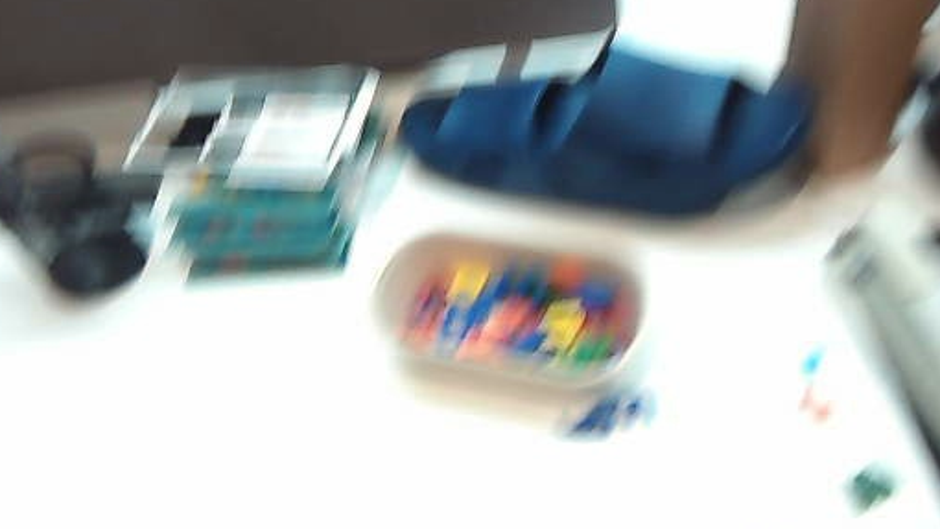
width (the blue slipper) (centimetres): 11.1
